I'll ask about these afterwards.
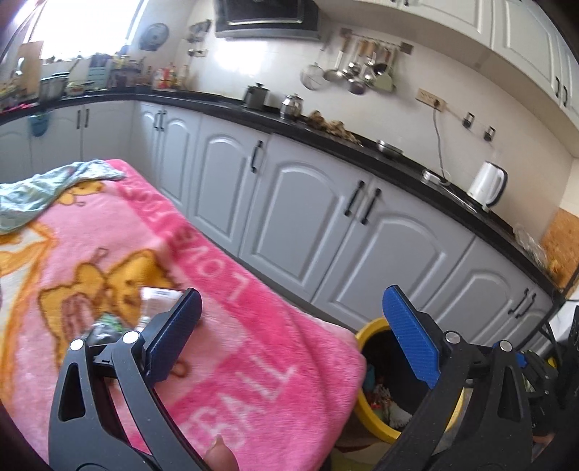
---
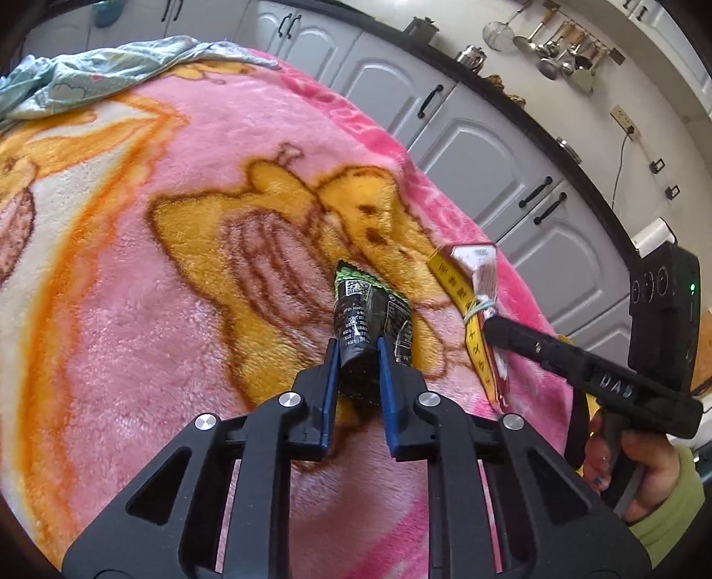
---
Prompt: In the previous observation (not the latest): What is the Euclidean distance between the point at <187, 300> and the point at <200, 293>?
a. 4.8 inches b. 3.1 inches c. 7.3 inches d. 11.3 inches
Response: c. 7.3 inches

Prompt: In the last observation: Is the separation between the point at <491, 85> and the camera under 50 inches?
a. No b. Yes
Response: b. Yes

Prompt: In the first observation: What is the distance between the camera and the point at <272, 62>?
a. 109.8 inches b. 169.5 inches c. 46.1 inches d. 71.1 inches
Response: c. 46.1 inches

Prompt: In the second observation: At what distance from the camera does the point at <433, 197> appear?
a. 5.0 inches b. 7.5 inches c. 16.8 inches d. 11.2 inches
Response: d. 11.2 inches

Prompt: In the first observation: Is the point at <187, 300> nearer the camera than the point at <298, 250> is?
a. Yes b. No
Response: a. Yes

